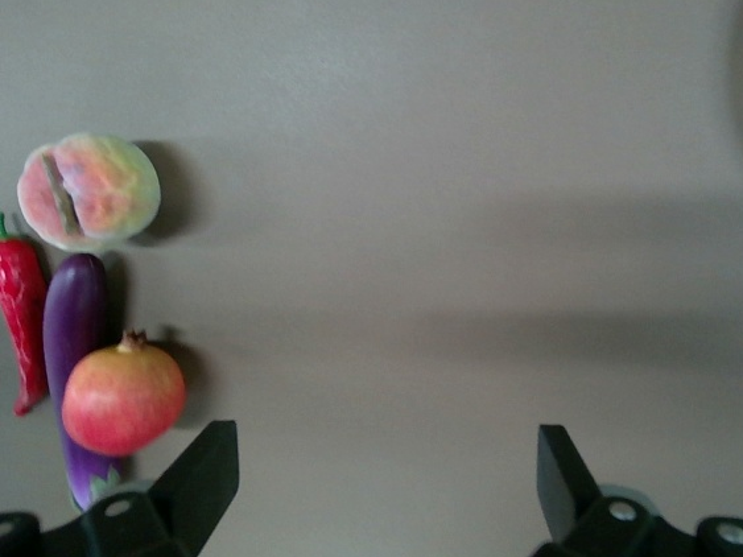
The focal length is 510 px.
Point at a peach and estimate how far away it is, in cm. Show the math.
Location: (89, 192)
Opposite edges: (69, 136), (107, 246)
Apparent size = sqrt((107 - 69)**2 + (246 - 136)**2) = 116 px
Physical size ~ 7.1 cm
Depth = focal length * physical size / apparent size = 510 * 7.1 / 116 = 31.2 cm
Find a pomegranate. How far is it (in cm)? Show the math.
Location: (124, 392)
Opposite edges: (93, 351), (148, 442)
Apparent size = sqrt((148 - 93)**2 + (442 - 351)**2) = 106 px
Physical size ~ 7.5 cm
Depth = focal length * physical size / apparent size = 510 * 7.5 / 106 = 36.1 cm
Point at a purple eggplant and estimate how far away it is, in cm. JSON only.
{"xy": [74, 306], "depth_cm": 36.2}
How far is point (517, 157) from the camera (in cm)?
32.7
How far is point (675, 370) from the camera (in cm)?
34.1
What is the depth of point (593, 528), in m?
0.100
